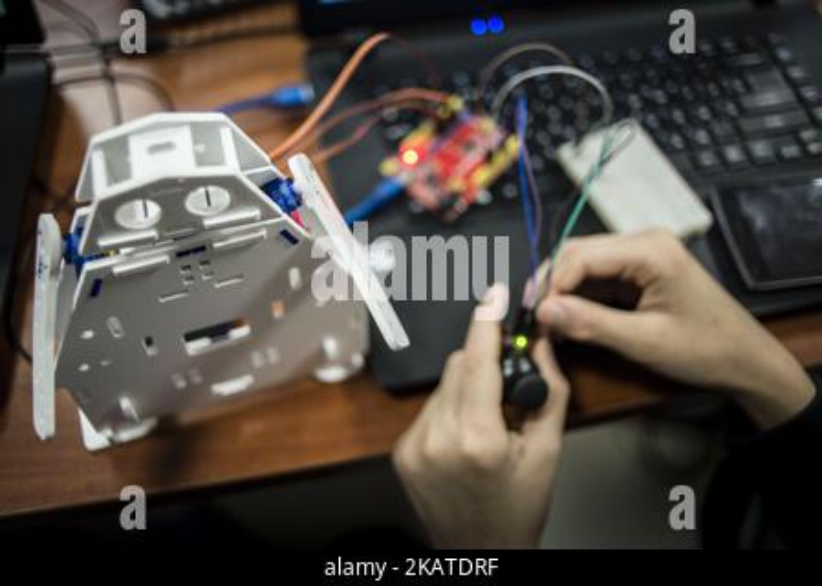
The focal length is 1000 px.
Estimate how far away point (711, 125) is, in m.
0.59
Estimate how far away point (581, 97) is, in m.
0.60
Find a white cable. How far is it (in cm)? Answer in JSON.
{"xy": [553, 72], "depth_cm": 61.6}
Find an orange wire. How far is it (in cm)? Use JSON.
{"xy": [376, 107], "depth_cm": 60.7}
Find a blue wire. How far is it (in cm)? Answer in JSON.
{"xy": [526, 185], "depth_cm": 57.8}
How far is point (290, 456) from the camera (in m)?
0.51
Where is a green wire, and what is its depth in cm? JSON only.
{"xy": [584, 191], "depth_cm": 57.3}
